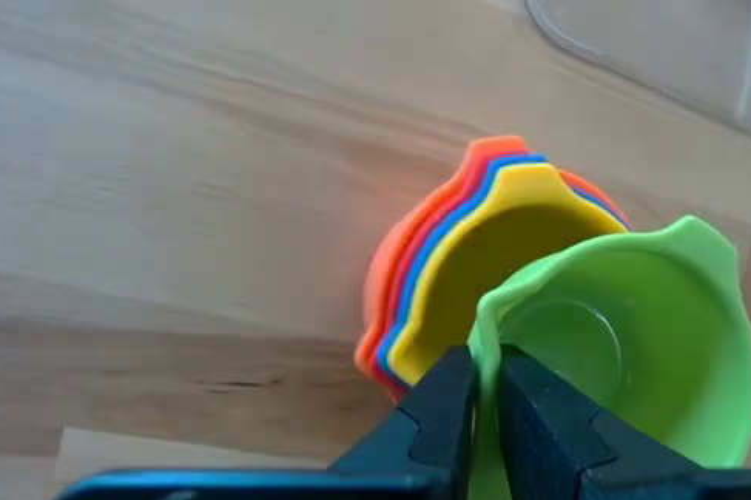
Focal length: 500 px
<question>How far forward must the end effector still travel before its fingertips come level with the green cup at pixel (620, 309)? A rough figure will do. Write numbers in words.</question>
<answer>two centimetres</answer>
<question>Please state the horizontal and vertical adjustment that aligns the gripper's axis with the green cup at pixel (620, 309). A rough figure will do. Write numbers in words.</question>
<answer>right three centimetres; up one centimetre</answer>
